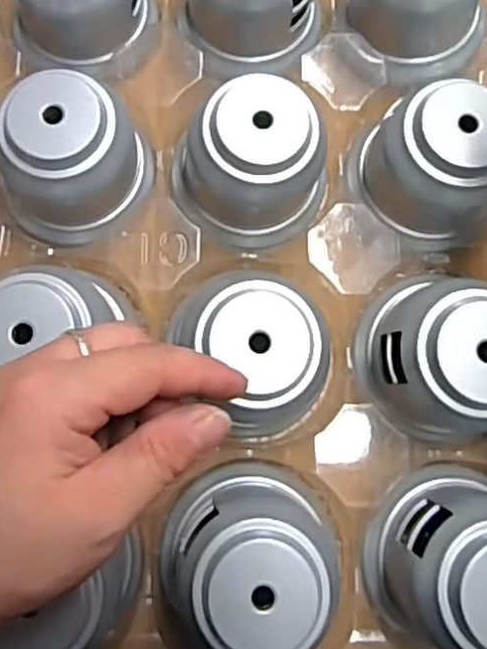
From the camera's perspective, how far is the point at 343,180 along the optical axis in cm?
41.4

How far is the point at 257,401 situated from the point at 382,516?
119mm

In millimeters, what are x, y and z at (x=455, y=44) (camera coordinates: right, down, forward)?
(129, -171, 414)

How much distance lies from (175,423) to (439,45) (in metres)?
0.297

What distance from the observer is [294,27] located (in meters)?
0.410

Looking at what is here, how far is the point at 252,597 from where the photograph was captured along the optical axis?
12.38 inches

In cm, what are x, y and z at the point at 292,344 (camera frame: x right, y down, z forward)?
(2.2, 0.8, 32.7)

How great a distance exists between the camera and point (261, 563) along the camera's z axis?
0.318 meters

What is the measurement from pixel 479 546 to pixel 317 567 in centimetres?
7.1

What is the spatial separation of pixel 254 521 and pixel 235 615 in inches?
1.52

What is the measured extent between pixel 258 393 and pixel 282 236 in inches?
4.89

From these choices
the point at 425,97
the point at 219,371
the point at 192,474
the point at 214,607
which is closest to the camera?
the point at 219,371

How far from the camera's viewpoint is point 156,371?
23.6 cm

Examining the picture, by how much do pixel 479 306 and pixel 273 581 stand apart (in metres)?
0.154

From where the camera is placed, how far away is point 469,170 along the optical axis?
0.344 m

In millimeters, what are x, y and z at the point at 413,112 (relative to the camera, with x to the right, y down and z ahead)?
(87, -108, 349)

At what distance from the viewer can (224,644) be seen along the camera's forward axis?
0.312 meters

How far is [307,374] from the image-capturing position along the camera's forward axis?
331 mm

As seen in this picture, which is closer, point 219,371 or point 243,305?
point 219,371

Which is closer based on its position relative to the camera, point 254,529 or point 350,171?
point 254,529

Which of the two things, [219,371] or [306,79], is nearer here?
[219,371]

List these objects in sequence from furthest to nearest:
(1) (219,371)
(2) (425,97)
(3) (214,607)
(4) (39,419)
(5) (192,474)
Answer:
(5) (192,474), (2) (425,97), (3) (214,607), (1) (219,371), (4) (39,419)

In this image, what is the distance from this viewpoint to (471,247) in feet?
1.387
